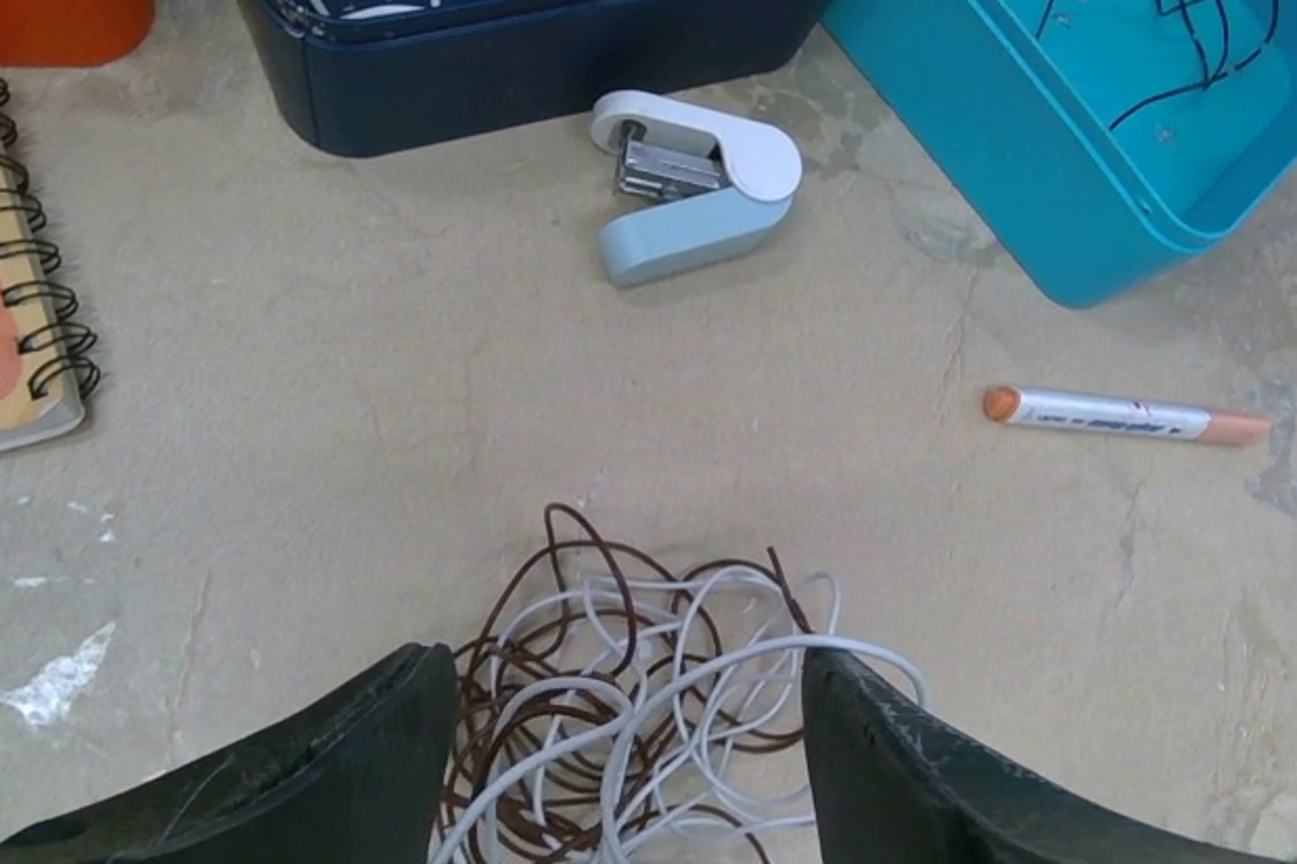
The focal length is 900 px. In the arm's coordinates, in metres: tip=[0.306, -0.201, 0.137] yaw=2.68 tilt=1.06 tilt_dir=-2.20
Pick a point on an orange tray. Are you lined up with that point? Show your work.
Orange tray: pixel (21, 42)
Going straight down, the gripper lands at: (530, 678)
Offset right in the picture ≈ -0.143 m
Offset up in the picture ≈ 0.167 m
Picture right, in the arm's axes = (cos(yaw), sin(yaw)) = (cos(2.68), sin(2.68)) = (-0.895, 0.445)
Picture up, in the arm's axes = (-sin(yaw), cos(yaw)) = (-0.445, -0.895)
Move = offset right * picture right + offset up * picture up = -0.143 * (-0.895, 0.445) + 0.167 * (-0.445, -0.895) = (0.054, -0.213) m
Target = tip + move = (0.306, -0.201) + (0.054, -0.213) = (0.360, -0.414) m
Distance to move = sqrt(0.054^2 + (-0.213)^2) = 0.220 m
Lined up (within 0.02 m)? 0.220 >= 0.02, so no
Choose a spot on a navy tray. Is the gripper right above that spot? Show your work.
Navy tray: pixel (396, 82)
Going straight down, the gripper lands at: (530, 678)
Offset right in the picture ≈ -0.046 m
Offset up in the picture ≈ 0.157 m
Picture right, in the arm's axes = (cos(yaw), sin(yaw)) = (cos(2.68), sin(2.68)) = (-0.895, 0.445)
Picture up, in the arm's axes = (-sin(yaw), cos(yaw)) = (-0.445, -0.895)
Move = offset right * picture right + offset up * picture up = -0.046 * (-0.895, 0.445) + 0.157 * (-0.445, -0.895) = (-0.029, -0.161) m
Target = tip + move = (0.306, -0.201) + (-0.029, -0.161) = (0.277, -0.362) m
Distance to move = sqrt((-0.029)^2 + (-0.161)^2) = 0.164 m
Lined up (within 0.02 m)? 0.164 >= 0.02, so no
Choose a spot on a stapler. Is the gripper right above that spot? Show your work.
Stapler: pixel (706, 162)
Going straight down, the gripper lands at: (530, 678)
Offset right in the picture ≈ 0.047 m
Offset up in the picture ≈ 0.159 m
Picture right, in the arm's axes = (cos(yaw), sin(yaw)) = (cos(2.68), sin(2.68)) = (-0.895, 0.445)
Picture up, in the arm's axes = (-sin(yaw), cos(yaw)) = (-0.445, -0.895)
Move = offset right * picture right + offset up * picture up = 0.047 * (-0.895, 0.445) + 0.159 * (-0.445, -0.895) = (-0.113, -0.121) m
Target = tip + move = (0.306, -0.201) + (-0.113, -0.121) = (0.193, -0.322) m
Distance to move = sqrt((-0.113)^2 + (-0.121)^2) = 0.166 m
Lined up (within 0.02 m)? 0.166 >= 0.02, so no
